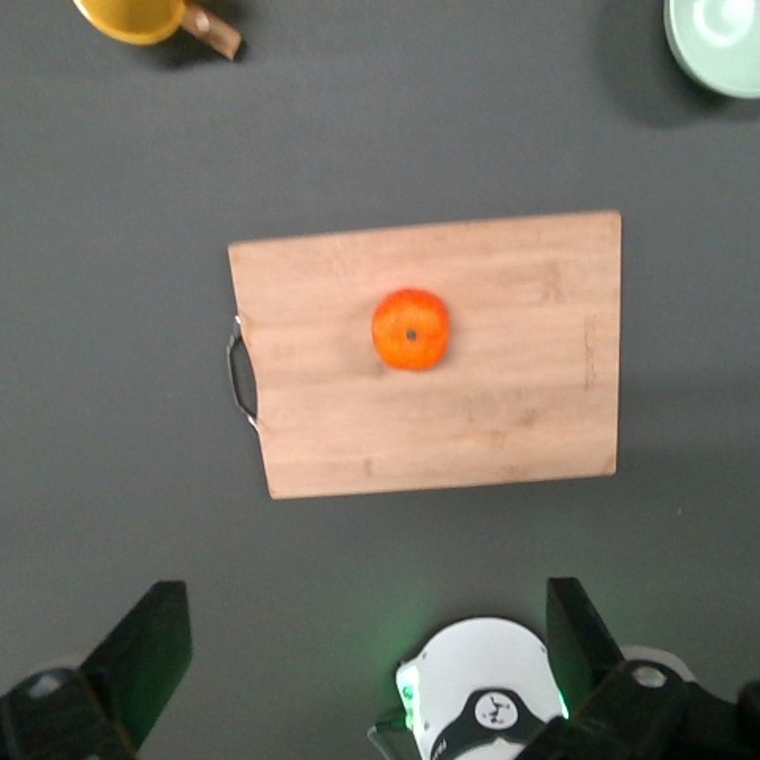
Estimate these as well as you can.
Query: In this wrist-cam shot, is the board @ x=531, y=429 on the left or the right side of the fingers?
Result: Easy: right.
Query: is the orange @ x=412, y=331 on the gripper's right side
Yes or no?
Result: yes
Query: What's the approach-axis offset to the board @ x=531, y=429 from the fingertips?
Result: About 401mm.
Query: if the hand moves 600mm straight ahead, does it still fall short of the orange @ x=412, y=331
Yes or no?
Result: no
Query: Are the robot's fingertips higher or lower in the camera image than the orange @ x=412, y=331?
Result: In the camera image, the robot's fingertips appear lower than the orange @ x=412, y=331.
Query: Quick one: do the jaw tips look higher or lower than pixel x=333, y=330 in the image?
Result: In the image, the jaw tips appear lower than pixel x=333, y=330.
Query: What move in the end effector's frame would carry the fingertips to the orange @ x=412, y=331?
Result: You'd move 13mm right, 77mm up and 325mm forward.
